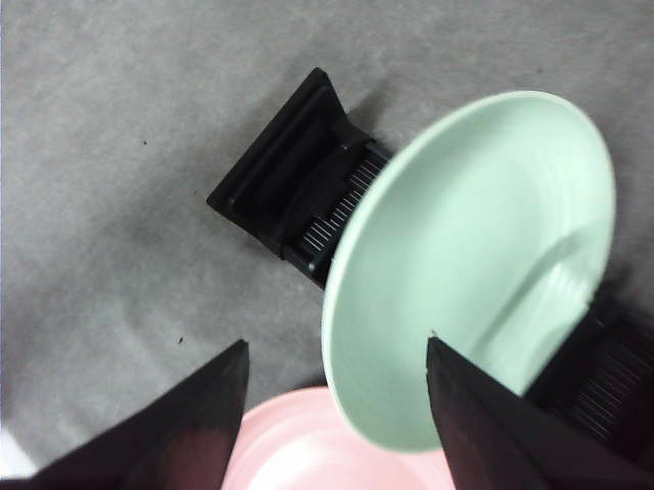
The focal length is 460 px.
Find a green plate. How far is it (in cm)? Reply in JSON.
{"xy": [480, 256], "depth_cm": 26.4}
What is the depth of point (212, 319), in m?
0.365
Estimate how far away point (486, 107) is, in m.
0.197
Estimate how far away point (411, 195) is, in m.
0.215
